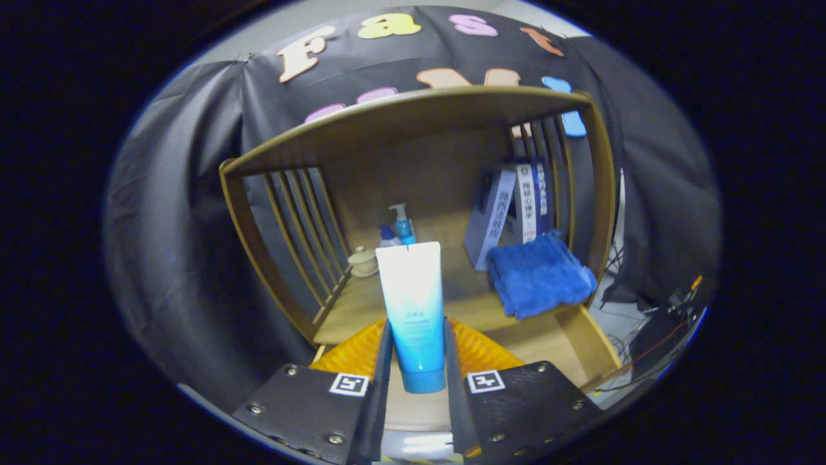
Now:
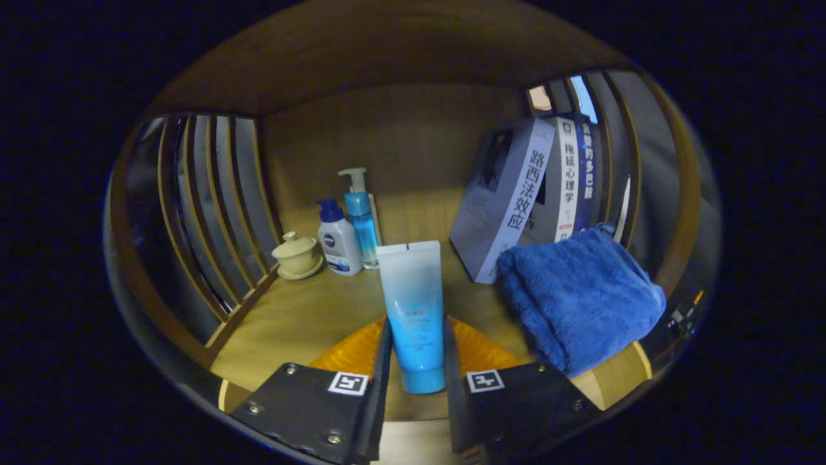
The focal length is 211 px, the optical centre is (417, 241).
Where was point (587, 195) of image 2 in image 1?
[543, 212]
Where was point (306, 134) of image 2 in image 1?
[359, 179]
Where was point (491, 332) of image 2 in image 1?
[482, 295]
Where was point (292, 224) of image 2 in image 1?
[356, 240]
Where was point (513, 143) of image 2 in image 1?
[492, 183]
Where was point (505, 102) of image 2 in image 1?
[494, 142]
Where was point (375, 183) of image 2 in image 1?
[411, 210]
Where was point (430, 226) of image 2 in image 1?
[450, 237]
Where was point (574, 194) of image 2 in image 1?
[532, 213]
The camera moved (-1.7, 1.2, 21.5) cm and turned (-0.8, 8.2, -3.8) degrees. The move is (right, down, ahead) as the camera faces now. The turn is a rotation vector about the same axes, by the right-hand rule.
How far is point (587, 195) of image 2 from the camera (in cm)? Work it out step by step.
Same point in image 1: (543, 212)
Lens distortion: too large to triangulate
Estimated depth ~ 21.4 cm
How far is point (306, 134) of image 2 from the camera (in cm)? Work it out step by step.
Same point in image 1: (359, 179)
Lens distortion: too large to triangulate
Estimated depth ~ 31.0 cm
